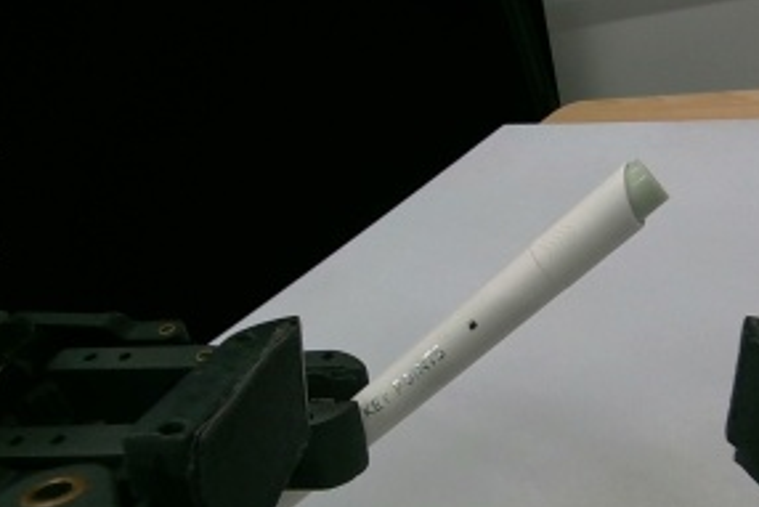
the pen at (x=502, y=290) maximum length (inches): 3.5
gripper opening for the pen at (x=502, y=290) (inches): 0.4
